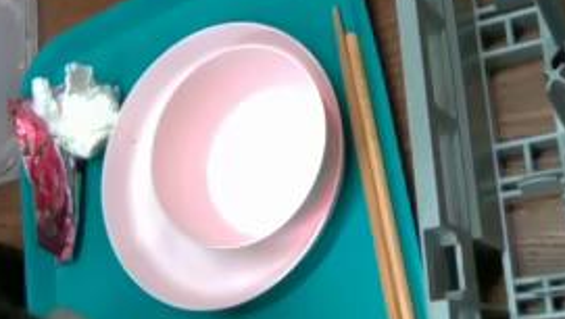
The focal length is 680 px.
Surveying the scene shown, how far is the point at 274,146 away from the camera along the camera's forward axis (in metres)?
0.437

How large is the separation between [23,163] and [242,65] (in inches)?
8.40

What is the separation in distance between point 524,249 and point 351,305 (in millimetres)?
107

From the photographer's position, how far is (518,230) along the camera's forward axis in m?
0.341

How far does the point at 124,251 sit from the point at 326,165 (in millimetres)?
165

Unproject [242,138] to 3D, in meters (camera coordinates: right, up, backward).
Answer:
(-0.024, 0.013, -0.451)

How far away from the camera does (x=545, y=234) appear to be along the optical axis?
333mm

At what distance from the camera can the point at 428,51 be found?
0.314 m

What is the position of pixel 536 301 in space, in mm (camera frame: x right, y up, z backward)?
(128, -71, -325)

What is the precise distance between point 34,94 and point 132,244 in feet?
0.456

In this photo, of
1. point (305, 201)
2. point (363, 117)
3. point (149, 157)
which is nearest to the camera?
point (305, 201)

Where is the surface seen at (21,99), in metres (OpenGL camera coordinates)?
(-0.190, 0.043, -0.532)

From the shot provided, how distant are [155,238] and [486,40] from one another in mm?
250

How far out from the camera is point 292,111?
43.1 cm

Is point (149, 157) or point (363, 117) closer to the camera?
point (363, 117)

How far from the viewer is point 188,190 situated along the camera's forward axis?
1.503 ft

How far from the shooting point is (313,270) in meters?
0.408

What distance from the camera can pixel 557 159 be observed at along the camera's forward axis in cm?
33.6

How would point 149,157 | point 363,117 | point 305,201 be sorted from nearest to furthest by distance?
1. point 305,201
2. point 363,117
3. point 149,157

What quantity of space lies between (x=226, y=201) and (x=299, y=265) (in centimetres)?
7.0

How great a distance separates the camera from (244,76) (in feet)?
1.459
